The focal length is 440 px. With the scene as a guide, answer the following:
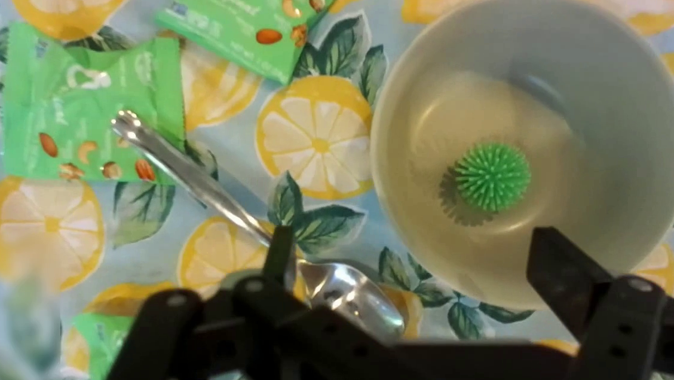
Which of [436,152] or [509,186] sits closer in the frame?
[509,186]

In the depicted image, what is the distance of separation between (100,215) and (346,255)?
6.00 inches

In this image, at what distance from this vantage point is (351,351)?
8.4 centimetres

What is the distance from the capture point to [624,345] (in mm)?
87

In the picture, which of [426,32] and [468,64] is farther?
[468,64]

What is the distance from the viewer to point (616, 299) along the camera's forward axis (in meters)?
0.11

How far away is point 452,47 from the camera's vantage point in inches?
8.89

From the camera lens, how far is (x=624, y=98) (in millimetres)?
226

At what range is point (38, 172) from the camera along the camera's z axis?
0.837 feet

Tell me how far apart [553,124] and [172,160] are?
8.89 inches

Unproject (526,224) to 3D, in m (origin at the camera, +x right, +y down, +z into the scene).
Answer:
(0.112, 0.020, 0.259)

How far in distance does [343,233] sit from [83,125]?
0.16 metres

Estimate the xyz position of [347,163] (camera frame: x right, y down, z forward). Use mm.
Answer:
(6, -16, 265)

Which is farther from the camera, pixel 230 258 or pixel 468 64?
pixel 230 258

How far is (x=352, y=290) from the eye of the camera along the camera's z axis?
0.809 ft

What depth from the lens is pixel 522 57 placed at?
0.24m

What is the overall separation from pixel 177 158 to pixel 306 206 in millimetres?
82

